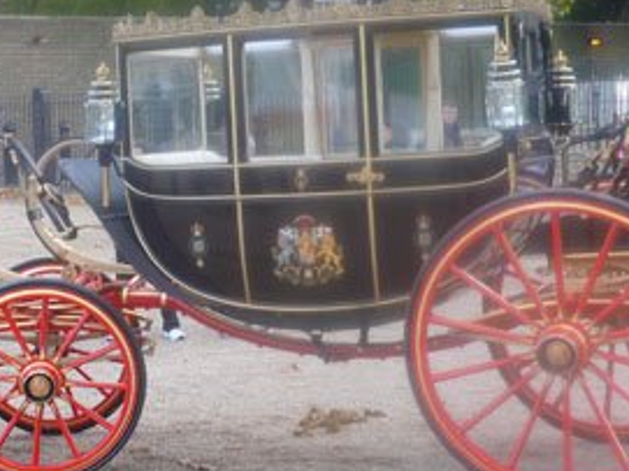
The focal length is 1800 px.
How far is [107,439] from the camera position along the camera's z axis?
326 inches

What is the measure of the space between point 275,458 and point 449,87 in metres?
2.10

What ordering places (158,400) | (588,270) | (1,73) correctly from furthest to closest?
(1,73) → (158,400) → (588,270)

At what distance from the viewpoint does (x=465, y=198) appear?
8.00 m

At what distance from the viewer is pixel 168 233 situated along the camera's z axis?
847 cm

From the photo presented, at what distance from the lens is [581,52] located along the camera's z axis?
4422 cm

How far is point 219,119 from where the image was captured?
27.3 ft

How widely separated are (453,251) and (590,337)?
0.69 meters

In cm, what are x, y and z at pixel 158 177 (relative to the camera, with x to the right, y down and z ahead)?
(-73, -27, 846)

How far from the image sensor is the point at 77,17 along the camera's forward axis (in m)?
39.5

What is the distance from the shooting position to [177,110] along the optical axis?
8479mm

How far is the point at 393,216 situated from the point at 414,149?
31 cm

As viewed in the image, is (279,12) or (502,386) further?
(502,386)

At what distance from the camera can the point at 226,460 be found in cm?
884

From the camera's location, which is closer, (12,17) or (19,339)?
(19,339)

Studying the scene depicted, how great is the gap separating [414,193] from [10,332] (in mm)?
2116

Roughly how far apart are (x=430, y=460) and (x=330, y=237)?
4.41 feet

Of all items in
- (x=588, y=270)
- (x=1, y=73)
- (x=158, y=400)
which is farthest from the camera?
(x=1, y=73)

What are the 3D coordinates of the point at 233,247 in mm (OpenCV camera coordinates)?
(-374, 54, 8310)

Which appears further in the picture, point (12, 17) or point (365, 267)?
point (12, 17)

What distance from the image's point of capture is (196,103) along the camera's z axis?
842 centimetres

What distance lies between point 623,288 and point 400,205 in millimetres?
1023

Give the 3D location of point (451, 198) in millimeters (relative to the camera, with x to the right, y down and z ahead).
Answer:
(597, -164, 7999)
